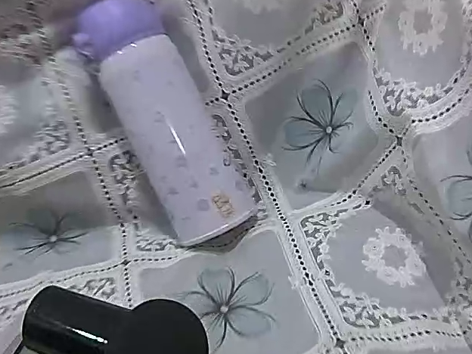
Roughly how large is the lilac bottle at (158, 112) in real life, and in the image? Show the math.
Actual size: about 18.5 cm
Opposite edges: (101, 0), (221, 233)
Size in pixels = sqrt((221 - 101)^2 + (233 - 0)^2) = 262 px
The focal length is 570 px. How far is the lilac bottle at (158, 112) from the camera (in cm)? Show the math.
Depth = focal length * actual size / size in pixels = 570 * 18.5 / 262 = 40.2 cm
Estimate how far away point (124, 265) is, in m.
0.417
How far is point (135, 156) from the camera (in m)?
0.444
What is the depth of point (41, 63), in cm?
42.2
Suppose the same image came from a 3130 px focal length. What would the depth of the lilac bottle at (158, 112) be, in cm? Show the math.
Depth = focal length * actual size / size in pixels = 3130 * 18.5 / 262 = 221.0 cm
